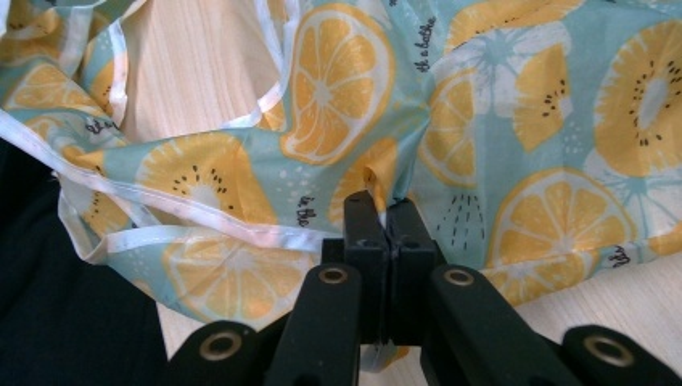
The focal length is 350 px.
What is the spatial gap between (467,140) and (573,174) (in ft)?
0.141

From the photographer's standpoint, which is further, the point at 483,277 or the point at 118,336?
the point at 118,336

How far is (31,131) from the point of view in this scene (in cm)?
12.8

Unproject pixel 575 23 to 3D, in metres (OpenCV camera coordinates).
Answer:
(0.077, -0.056, 0.115)

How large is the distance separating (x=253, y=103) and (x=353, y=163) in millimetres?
84

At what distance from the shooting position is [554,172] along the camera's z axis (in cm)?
12.4

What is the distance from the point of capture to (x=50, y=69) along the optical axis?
6.56 inches

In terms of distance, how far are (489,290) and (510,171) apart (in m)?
0.069

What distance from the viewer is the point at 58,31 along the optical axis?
17.5 centimetres

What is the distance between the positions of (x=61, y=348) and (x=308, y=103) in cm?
18.7

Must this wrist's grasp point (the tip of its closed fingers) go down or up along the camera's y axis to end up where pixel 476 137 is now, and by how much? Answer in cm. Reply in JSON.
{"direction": "up", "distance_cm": 2.5}

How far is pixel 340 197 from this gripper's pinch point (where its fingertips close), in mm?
10

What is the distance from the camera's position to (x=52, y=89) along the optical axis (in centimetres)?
16.2

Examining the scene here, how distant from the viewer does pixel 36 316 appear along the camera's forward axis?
18.7 centimetres

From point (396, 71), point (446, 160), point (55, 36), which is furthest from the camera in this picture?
point (55, 36)

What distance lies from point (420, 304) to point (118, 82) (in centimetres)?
18.1

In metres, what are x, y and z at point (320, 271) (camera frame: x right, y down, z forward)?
(-0.004, 0.016, 0.073)

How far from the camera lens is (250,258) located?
0.404ft

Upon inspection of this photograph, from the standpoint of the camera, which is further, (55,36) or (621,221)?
(55,36)

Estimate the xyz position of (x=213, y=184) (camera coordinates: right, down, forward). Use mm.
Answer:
(-45, -3, 124)

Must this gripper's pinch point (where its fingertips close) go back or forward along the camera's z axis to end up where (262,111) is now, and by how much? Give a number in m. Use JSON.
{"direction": "forward", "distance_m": 0.051}

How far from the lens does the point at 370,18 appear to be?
0.335 ft

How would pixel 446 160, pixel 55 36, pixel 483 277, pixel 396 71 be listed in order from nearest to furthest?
1. pixel 483 277
2. pixel 396 71
3. pixel 446 160
4. pixel 55 36

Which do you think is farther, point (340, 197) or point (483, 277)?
point (340, 197)

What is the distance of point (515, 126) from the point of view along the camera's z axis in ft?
0.389

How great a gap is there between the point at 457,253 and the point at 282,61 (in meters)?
0.117

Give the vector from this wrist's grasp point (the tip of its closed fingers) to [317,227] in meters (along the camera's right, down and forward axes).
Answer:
(-0.017, 0.005, 0.005)
